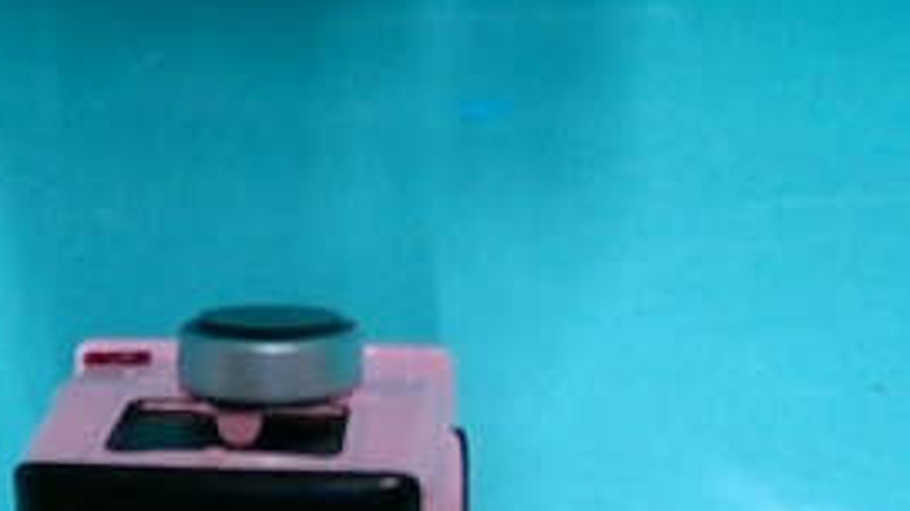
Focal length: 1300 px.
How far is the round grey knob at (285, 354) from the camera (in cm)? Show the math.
Physical size: about 2.0 cm
Opposite edges: (179, 354), (360, 354)
Size in the image = 360 - 179 = 181 px
Distance = focal length * physical size / size in the image = 1300 * 2.0 / 181 = 14.4 cm
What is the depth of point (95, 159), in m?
0.199
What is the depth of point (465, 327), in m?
0.195
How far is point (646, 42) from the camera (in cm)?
18.7
